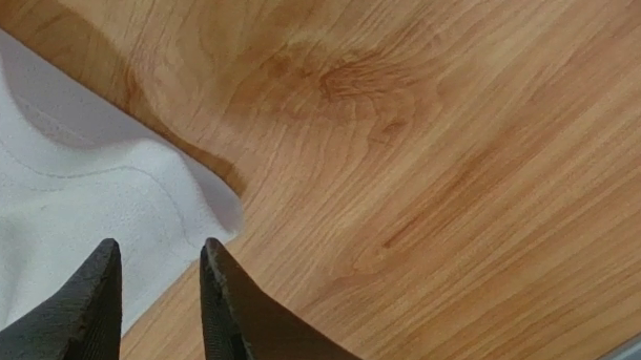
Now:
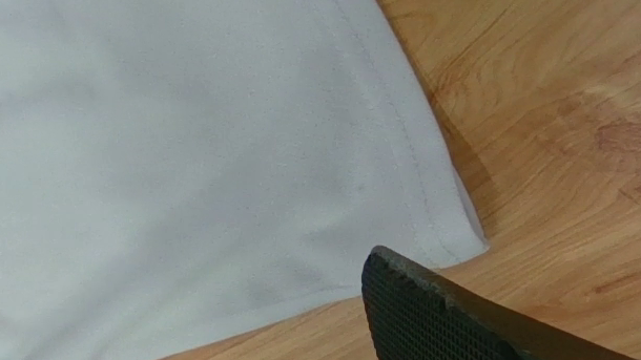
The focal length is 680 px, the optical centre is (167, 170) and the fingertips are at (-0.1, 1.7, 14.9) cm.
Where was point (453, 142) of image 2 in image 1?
[175, 144]
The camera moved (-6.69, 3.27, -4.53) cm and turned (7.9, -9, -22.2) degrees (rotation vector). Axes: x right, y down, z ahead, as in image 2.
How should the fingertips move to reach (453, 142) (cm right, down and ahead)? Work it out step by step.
In image 1: (175, 144)
Lens distortion: small
Without the rotation = (175, 144) rotated by (-7.9, 9, 22.2) degrees = (272, 262)
Disparity in x = 272 − 453 = -181 px
Pixels from centre = 272 − 167 = 105 px
Depth = (focal length × move right − pixels from centre × move ahead) ÷ disparity = (680 × (-6.69) − 105 × (-4.53)) ÷ (-181) = (-4549.2 − (-475.65)) ÷ (-181) = -4073.55 ÷ (-181) = 22.5 cm
Right of the camera = (x − centre x) × depth ÷ focal length = (453 − 167) × 22.5 ÷ 680 = 9.5 cm
Down from the camera = (y − centre y) × depth ÷ focal length = (142 − 170) × 22.5 ÷ 680 = -0.9 cm
From the fingertips = (right, down, depth) − fingertips = (9.5, -0.9, 22.5) − (-0.1, 1.7, 14.9) = (9.6, -2.6, 7.6) cm
Is that point where the fingertips would close? no
